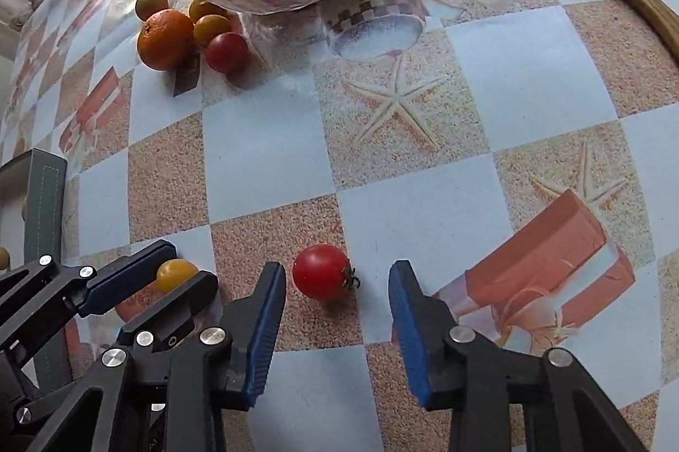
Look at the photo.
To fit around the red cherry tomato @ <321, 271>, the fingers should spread 0.9 inches.
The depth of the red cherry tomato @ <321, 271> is 4.7 inches.
